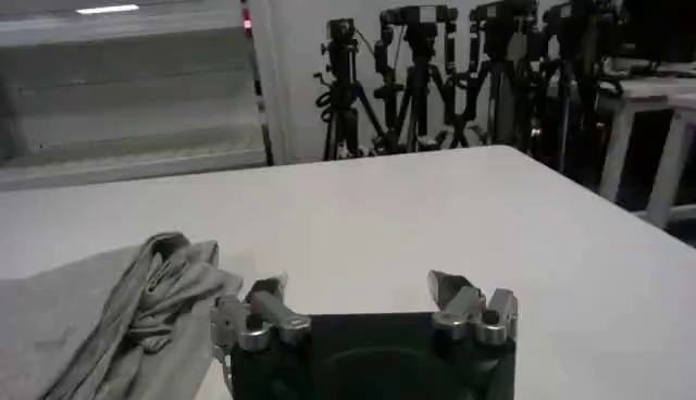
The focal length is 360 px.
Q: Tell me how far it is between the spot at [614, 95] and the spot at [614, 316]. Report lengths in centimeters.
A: Around 109.6 centimeters
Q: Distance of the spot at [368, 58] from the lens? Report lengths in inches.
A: Around 59.4 inches
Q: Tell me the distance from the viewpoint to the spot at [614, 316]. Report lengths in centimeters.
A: Around 26.4 centimeters
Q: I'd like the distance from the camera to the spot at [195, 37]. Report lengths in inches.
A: Around 49.2 inches
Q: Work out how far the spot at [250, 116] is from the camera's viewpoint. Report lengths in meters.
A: Around 1.368 meters
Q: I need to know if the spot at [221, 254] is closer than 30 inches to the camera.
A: Yep
